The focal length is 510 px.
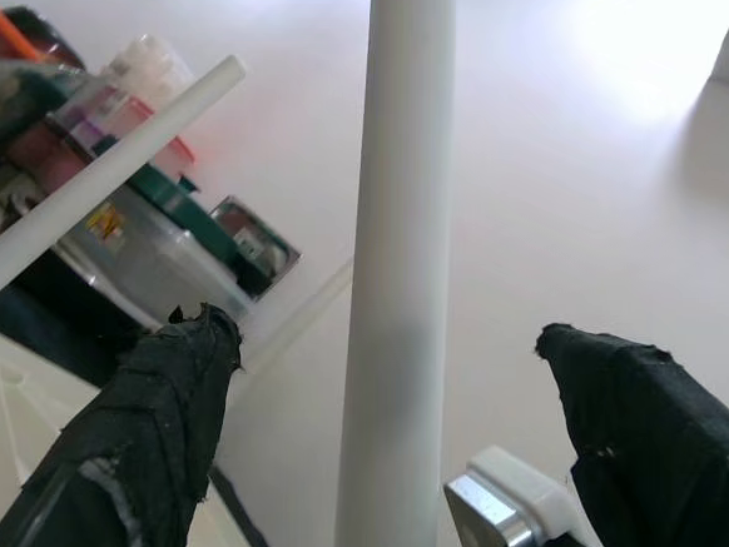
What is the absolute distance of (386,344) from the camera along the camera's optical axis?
0.109 meters

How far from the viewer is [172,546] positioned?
69mm

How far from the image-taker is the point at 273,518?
2.655 feet

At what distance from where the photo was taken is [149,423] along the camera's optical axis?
0.063 m

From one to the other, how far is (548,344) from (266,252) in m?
0.995

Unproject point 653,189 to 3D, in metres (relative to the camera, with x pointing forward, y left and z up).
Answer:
(0.931, -0.529, 0.154)

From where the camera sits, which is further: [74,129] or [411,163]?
[74,129]

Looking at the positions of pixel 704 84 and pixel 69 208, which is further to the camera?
pixel 704 84

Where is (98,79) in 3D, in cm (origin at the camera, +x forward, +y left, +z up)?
(102.4, 54.2, 39.5)

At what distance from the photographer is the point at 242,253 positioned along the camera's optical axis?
1.079 m

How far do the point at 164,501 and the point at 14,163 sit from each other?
1.171 meters

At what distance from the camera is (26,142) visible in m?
0.980

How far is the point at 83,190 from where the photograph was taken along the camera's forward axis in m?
0.507

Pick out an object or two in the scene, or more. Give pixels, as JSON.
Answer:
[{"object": "white leg", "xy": [398, 274]}]

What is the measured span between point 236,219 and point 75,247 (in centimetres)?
36.1

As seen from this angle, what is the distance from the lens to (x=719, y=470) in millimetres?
60

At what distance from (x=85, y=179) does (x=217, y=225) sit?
1.327 feet

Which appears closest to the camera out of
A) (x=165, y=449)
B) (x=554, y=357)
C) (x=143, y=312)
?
(x=165, y=449)
